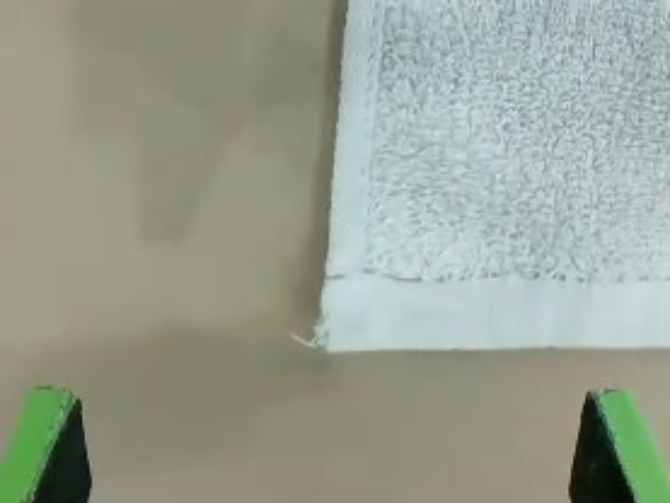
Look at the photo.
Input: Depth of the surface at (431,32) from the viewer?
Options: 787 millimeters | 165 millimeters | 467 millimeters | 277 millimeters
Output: 165 millimeters
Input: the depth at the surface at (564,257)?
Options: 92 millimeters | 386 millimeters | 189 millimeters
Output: 189 millimeters
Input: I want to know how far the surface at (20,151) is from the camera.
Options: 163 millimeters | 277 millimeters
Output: 163 millimeters
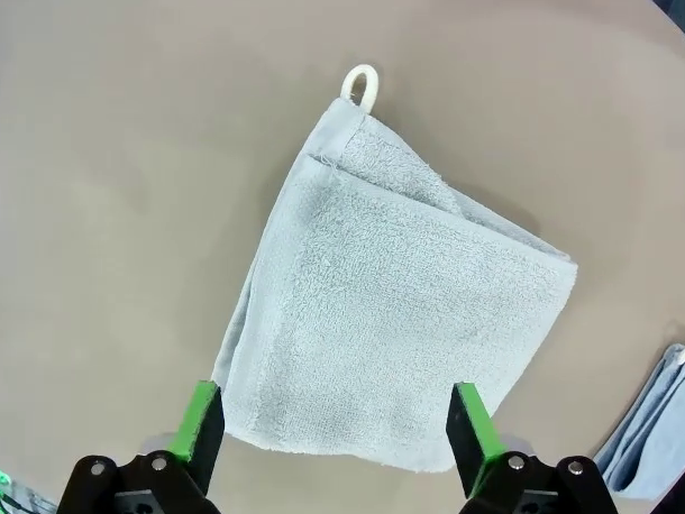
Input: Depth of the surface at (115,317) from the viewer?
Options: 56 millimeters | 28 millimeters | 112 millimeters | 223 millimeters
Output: 223 millimeters
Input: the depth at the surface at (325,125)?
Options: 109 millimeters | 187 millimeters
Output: 187 millimeters
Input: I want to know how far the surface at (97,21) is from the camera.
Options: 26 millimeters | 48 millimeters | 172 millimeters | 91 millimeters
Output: 172 millimeters
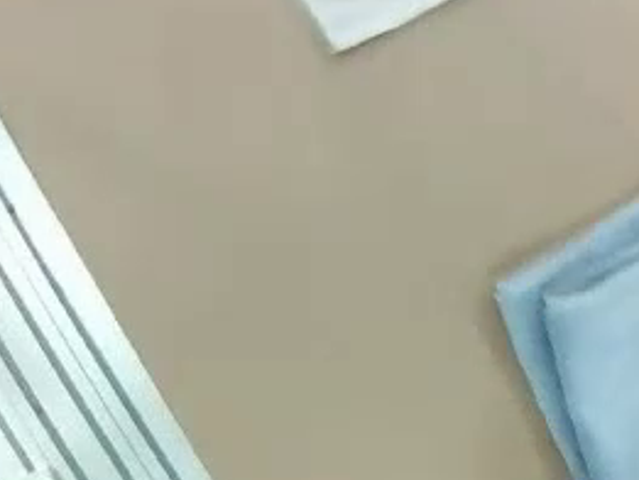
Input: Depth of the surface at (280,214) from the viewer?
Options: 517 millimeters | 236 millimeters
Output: 517 millimeters
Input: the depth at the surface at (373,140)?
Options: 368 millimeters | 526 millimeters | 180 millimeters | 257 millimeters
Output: 526 millimeters
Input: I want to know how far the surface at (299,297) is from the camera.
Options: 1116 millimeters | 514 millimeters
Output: 514 millimeters
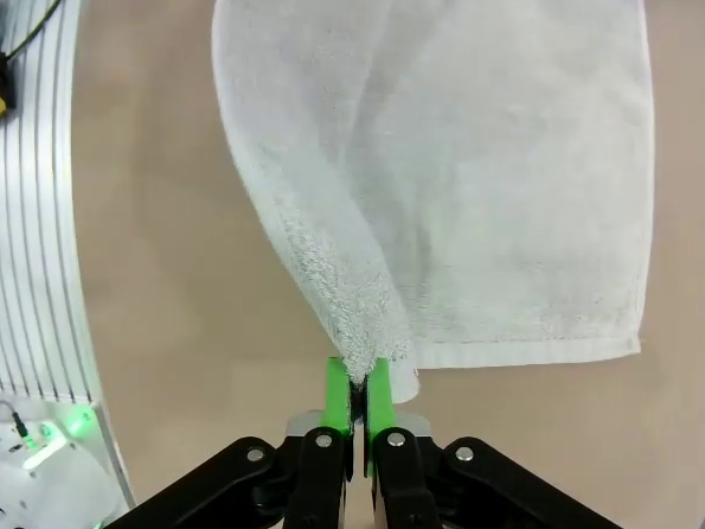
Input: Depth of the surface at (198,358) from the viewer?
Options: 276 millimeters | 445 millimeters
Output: 276 millimeters
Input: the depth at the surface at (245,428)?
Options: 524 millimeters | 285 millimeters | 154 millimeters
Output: 285 millimeters
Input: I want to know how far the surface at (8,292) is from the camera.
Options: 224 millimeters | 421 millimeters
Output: 421 millimeters
